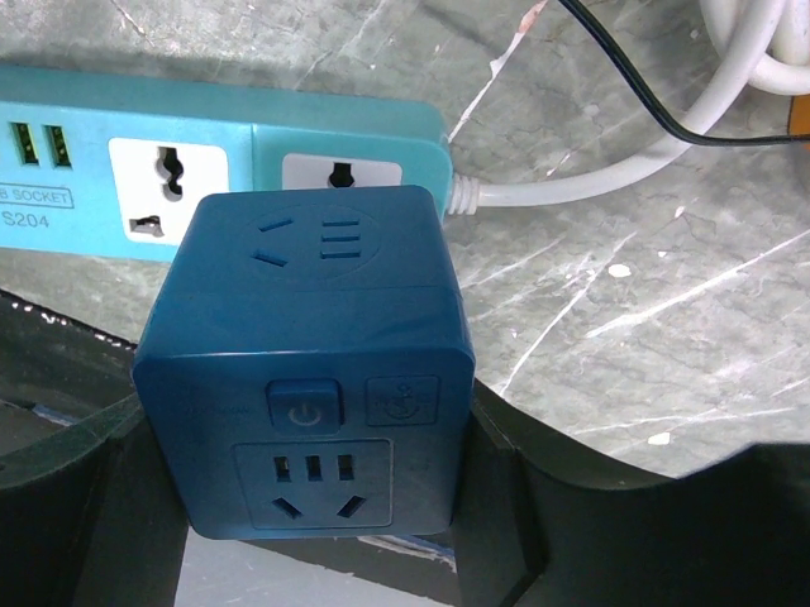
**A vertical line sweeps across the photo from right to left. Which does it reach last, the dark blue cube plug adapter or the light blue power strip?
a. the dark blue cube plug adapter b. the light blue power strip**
b. the light blue power strip

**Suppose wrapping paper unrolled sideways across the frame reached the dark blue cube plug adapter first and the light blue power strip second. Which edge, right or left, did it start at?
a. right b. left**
a. right

